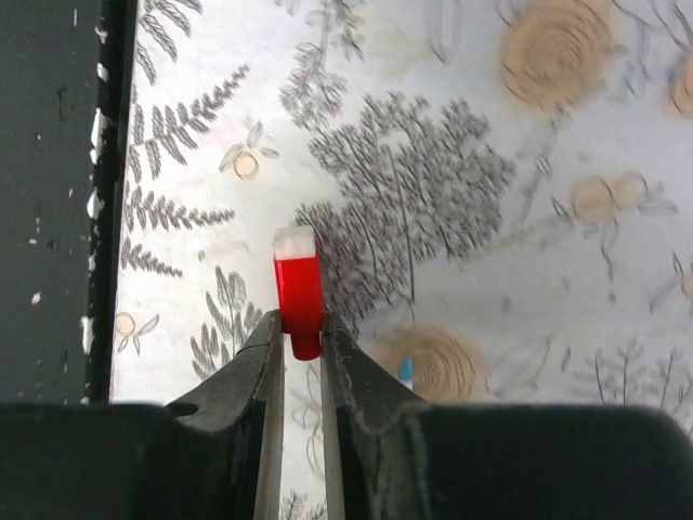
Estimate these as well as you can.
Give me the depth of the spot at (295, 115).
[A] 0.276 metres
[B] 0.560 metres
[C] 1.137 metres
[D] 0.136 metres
D
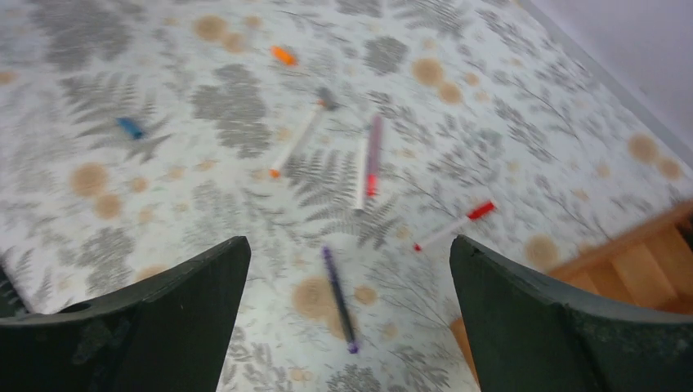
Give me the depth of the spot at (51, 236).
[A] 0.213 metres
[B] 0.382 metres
B
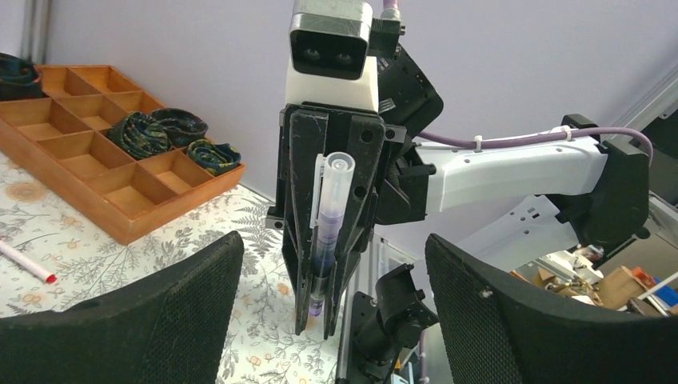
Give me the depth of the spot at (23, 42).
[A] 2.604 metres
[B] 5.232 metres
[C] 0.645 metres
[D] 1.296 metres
C
